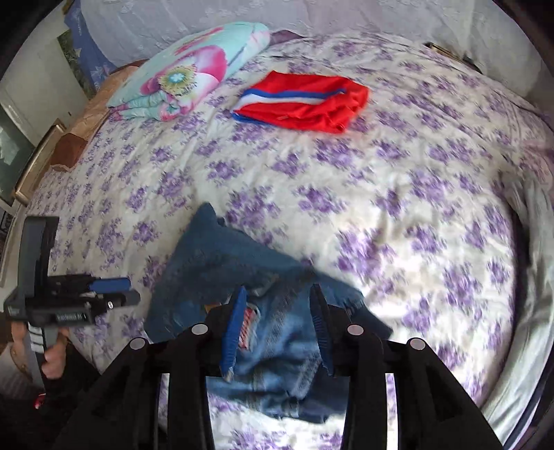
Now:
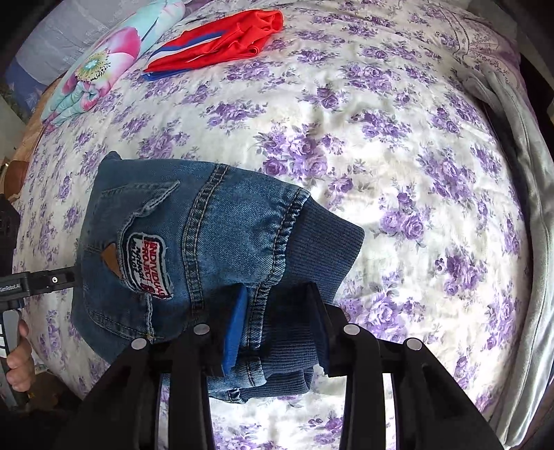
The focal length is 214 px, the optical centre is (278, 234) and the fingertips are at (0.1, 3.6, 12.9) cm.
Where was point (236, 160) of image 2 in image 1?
[318, 251]
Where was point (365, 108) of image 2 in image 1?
[419, 222]
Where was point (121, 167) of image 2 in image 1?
[222, 232]
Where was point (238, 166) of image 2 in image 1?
[320, 262]
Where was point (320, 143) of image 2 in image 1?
[380, 250]
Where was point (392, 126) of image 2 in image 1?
[433, 242]
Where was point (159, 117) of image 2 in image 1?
[250, 173]
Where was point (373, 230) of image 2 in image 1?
[396, 322]
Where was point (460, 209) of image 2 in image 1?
[460, 314]
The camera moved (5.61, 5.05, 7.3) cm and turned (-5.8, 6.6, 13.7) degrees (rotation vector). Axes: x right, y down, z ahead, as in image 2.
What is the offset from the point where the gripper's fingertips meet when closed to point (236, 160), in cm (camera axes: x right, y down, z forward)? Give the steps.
Same point in image 1: (318, 251)
Lens distortion: too large to triangulate
Estimated depth ≈ 17.8 cm
Right of the camera ≈ -3.7 cm
Down from the camera ≈ -6.6 cm
Offset = (right, down, depth) - fingertips = (-3.7, -6.6, 17.8) - (0.1, 3.6, 12.9) = (-3.8, -10.2, 4.9) cm
Between the fingers? no
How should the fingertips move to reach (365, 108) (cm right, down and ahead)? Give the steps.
Same point in image 1: (419, 222)
Lens distortion: too large to triangulate
Estimated depth ≈ 18.2 cm
Right of the camera ≈ 9.2 cm
Down from the camera ≈ -13.3 cm
Offset = (right, down, depth) - fingertips = (9.2, -13.3, 18.2) - (0.1, 3.6, 12.9) = (9.1, -16.9, 5.3) cm
Between the fingers? no
